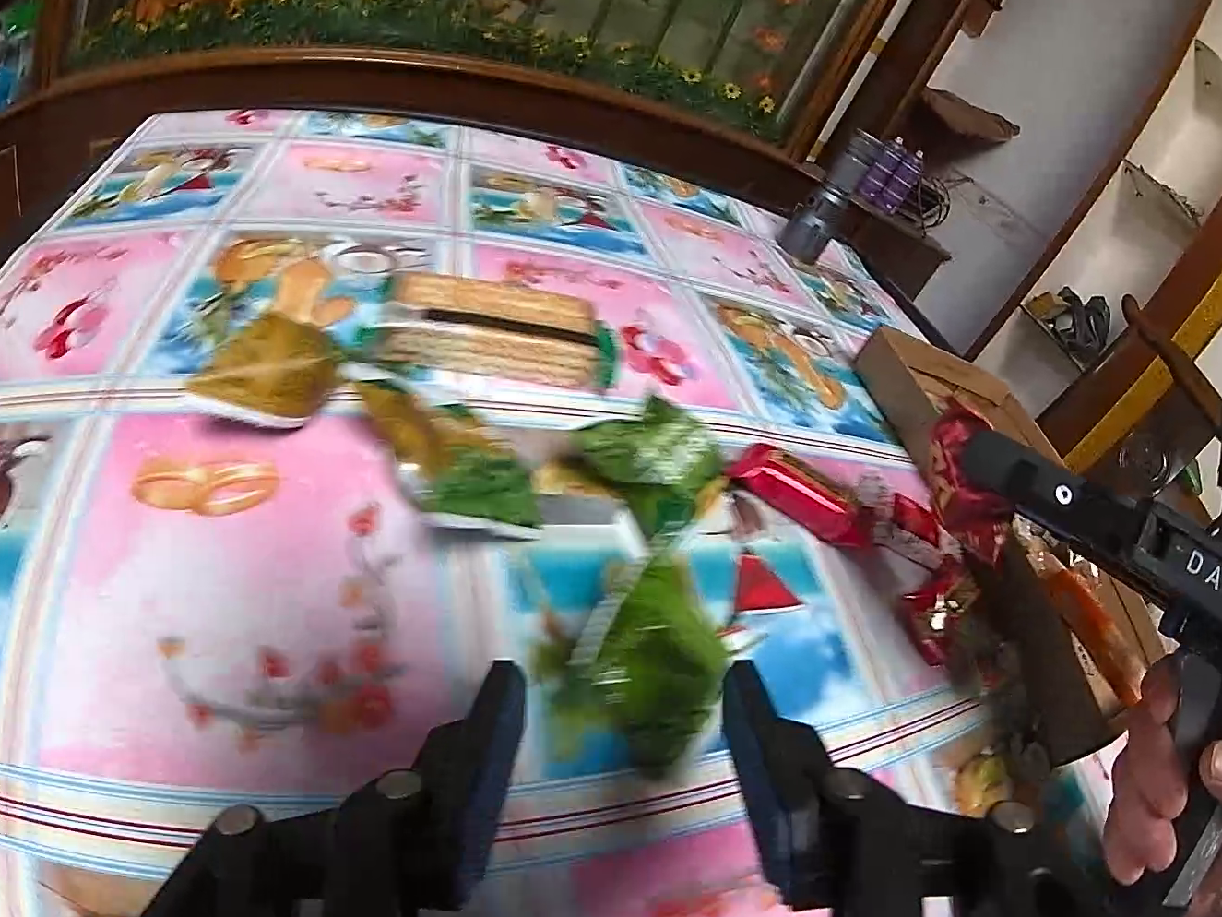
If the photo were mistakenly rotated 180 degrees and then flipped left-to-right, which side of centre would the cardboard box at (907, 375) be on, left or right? right
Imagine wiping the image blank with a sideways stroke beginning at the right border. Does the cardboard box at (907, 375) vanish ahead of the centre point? yes
